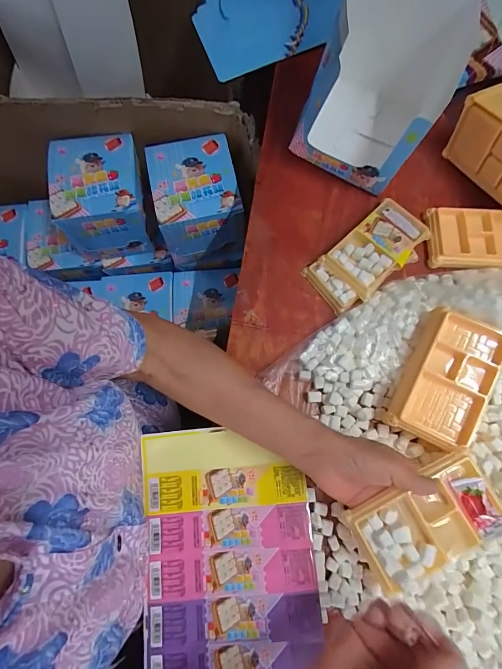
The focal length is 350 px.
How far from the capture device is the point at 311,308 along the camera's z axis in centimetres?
43.9

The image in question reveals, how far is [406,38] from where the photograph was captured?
1.455 ft

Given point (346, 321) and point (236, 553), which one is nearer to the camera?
point (236, 553)

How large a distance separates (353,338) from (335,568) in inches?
9.63

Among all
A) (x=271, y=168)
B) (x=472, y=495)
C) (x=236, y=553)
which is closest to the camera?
(x=472, y=495)

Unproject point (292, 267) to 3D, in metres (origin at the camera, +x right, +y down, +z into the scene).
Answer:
(0.054, -0.087, 0.455)

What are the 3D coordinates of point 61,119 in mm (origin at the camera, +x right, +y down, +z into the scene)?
(-321, -365, 589)

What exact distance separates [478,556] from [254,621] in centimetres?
22.8

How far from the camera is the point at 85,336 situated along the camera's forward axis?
0.839ft

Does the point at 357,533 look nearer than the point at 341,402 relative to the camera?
Yes

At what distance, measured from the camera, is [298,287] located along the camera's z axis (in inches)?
17.62

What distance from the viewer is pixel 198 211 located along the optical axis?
1.900 ft

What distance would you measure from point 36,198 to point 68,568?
740 mm

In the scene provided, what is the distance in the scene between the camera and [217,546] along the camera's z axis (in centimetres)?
35.5

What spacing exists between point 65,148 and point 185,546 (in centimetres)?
66.0

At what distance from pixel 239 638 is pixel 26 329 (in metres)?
0.345

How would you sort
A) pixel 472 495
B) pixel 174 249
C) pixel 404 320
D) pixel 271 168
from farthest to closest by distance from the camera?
1. pixel 174 249
2. pixel 271 168
3. pixel 404 320
4. pixel 472 495

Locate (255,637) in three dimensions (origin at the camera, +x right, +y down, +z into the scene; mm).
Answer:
(4, 293, 333)

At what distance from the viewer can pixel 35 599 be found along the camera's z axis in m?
0.219

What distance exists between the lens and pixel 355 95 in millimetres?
507

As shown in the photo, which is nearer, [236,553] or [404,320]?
[236,553]

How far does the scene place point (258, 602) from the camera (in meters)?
0.341

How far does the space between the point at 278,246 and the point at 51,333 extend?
12.40 inches
